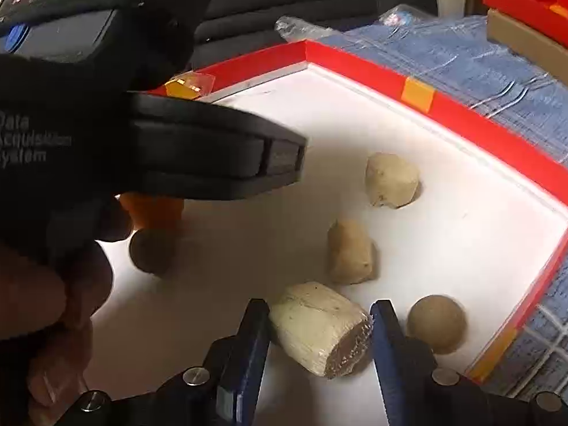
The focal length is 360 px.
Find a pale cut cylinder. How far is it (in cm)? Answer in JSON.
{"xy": [324, 330], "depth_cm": 10.6}
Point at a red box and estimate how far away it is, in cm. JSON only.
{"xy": [525, 3], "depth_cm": 32.0}
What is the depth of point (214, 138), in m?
0.067
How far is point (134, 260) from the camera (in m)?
0.145
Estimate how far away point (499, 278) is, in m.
0.150
